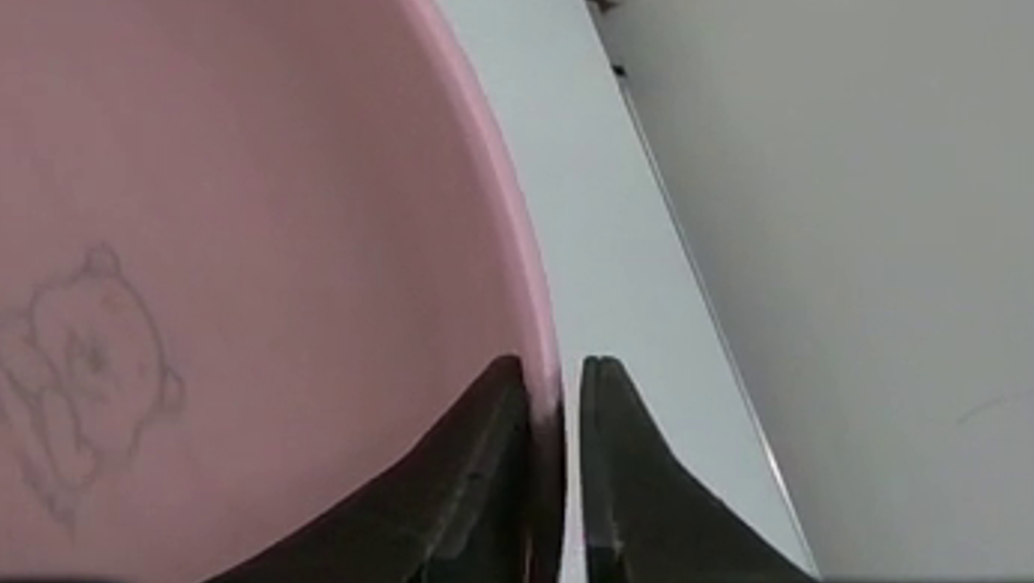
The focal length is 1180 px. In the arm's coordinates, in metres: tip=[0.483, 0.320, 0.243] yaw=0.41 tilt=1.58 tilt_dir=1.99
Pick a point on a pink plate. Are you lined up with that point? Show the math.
Pink plate: at (67, 180)
Going straight down, the gripper lands at: (554, 380)
Error right in the image ≈ -0.045 m
Error up in the image ≈ 0.046 m
Image right, in the arm's axes = (cos(yaw), sin(yaw)) = (cos(0.41), sin(0.41)) = (0.917, 0.399)
Image up, in the arm's axes = (-sin(yaw), cos(yaw)) = (-0.399, 0.917)
Move = error right × image right + error up × image up = -0.045 × (0.917, 0.399) + 0.046 × (-0.399, 0.917) = (-0.060, 0.024) m
Goal = tip + move = (0.483, 0.320) + (-0.060, 0.024) = (0.423, 0.344) m
Distance to move = √((-0.060)² + 0.024²) = 0.065 m
Lined up (within 0.02 m)? 0.065 ≥ 0.02, so no
